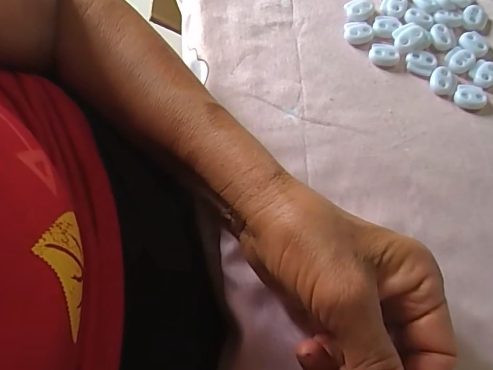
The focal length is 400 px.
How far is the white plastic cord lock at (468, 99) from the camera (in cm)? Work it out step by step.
Endpoints: (453, 97), (487, 97)
Actual size ≈ 2.4 cm
Size in the image = 487 − 453 = 34 px
Depth = focal length × actual size ÷ size in the image = 400 × 2.4 ÷ 34 = 28.2 cm
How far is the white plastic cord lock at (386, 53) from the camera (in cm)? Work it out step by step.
Endpoints: (368, 55), (399, 55)
Actual size ≈ 2.3 cm
Size in the image = 399 − 368 = 31 px
Depth = focal length × actual size ÷ size in the image = 400 × 2.3 ÷ 31 = 29.7 cm
